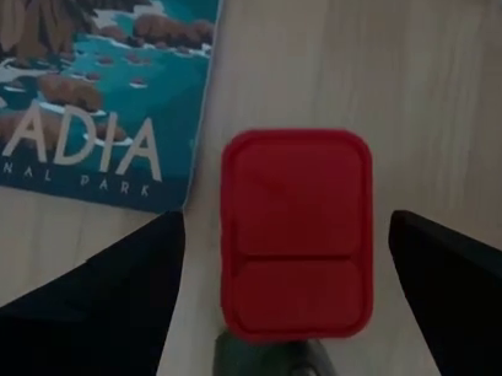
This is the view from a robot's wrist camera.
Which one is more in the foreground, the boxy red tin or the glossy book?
the boxy red tin
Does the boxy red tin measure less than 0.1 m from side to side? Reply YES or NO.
YES
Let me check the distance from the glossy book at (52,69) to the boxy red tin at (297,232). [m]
0.143 m
